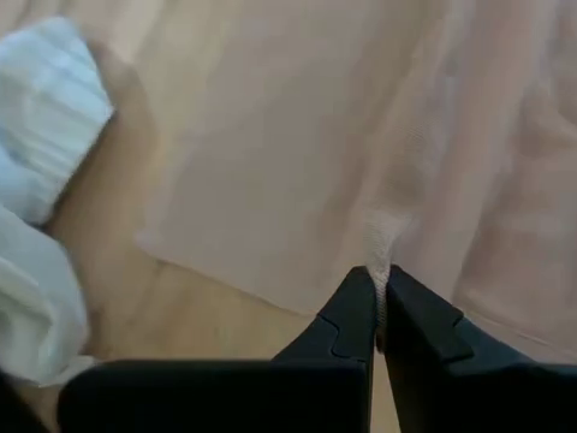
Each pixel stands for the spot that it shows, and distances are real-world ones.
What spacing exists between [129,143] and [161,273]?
88 millimetres

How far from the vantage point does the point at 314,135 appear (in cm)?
18.9

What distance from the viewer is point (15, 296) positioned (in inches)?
7.75

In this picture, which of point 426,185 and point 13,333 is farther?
point 13,333

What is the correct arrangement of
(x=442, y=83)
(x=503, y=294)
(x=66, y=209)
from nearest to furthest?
(x=503, y=294)
(x=442, y=83)
(x=66, y=209)

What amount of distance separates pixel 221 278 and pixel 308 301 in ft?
0.157

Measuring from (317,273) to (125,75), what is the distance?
0.630 ft

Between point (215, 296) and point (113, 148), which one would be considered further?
point (113, 148)

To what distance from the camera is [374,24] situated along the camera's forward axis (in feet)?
0.618

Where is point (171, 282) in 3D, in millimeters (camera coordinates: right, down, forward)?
(-60, 34, 208)

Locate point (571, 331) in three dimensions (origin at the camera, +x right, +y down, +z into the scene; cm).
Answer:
(9.7, 4.0, 12.3)

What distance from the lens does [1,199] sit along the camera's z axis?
216 millimetres

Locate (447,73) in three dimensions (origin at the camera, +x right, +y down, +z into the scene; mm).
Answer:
(70, -62, 164)

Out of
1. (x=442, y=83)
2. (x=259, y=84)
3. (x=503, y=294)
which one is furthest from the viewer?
(x=259, y=84)

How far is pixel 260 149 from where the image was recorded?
20.2 cm

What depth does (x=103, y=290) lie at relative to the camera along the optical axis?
0.229m

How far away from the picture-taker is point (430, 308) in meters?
0.075

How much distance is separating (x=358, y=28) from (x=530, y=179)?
0.366ft

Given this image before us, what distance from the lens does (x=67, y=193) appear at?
263mm

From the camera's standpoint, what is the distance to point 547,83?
14.4cm

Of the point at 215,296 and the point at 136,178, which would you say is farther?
the point at 136,178

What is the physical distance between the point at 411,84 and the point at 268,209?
8.8 cm

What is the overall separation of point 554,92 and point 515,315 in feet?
0.292
